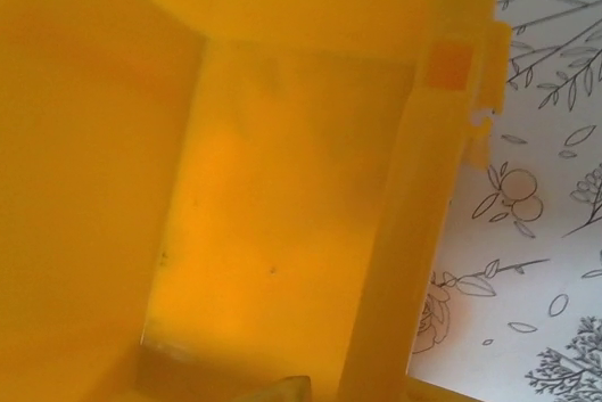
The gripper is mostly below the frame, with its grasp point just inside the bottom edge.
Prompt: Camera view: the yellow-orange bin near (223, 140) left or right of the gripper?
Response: Left.

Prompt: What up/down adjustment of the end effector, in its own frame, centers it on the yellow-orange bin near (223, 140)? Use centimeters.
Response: Up 3.1 cm.

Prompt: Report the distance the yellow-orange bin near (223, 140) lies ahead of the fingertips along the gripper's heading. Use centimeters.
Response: Approximately 9.4 cm.

